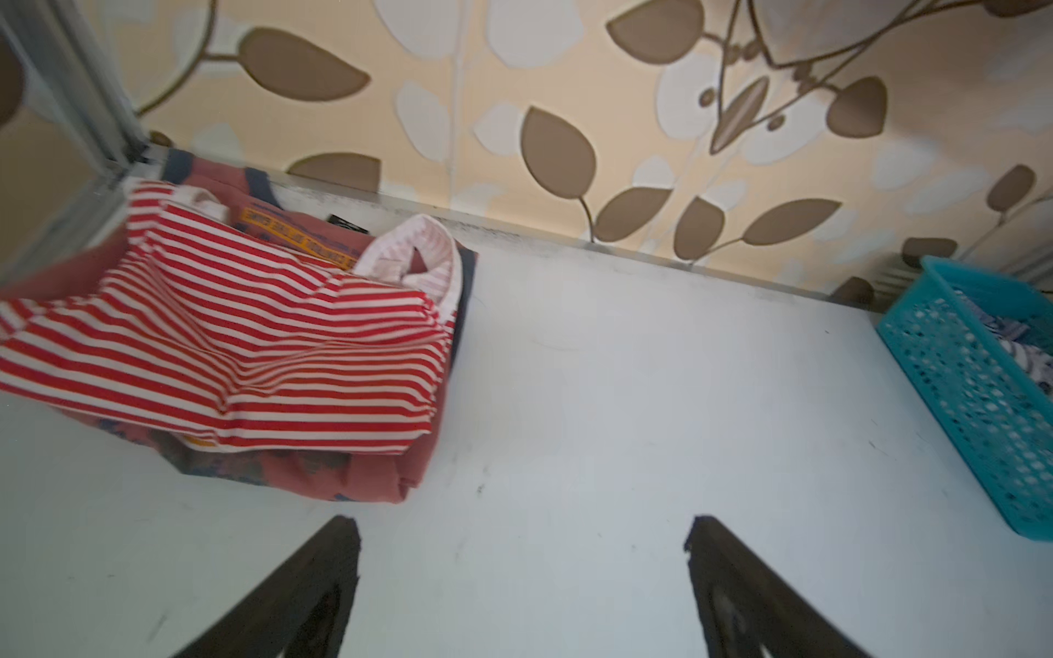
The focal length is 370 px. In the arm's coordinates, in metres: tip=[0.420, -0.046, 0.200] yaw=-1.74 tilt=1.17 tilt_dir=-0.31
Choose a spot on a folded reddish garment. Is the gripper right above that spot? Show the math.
Folded reddish garment: pixel (375, 483)
Where the gripper would land: (435, 601)
Error right in the picture ≈ -0.050 m
Error up in the picture ≈ 0.052 m
Picture right, in the arm's axes = (cos(yaw), sin(yaw)) = (cos(-1.74), sin(-1.74)) = (-0.168, -0.986)
Picture up, in the arm's axes = (-sin(yaw), cos(yaw)) = (0.986, -0.168)
Move = error right * picture right + error up * picture up = -0.050 * (-0.168, -0.986) + 0.052 * (0.986, -0.168) = (0.060, 0.041) m
Target = tip + move = (0.420, -0.046) + (0.060, 0.041) = (0.480, -0.005) m
Length of the move = sqrt(0.060^2 + 0.041^2) = 0.073 m
Lined up (within 0.02 m)? 0.073 >= 0.02, so no
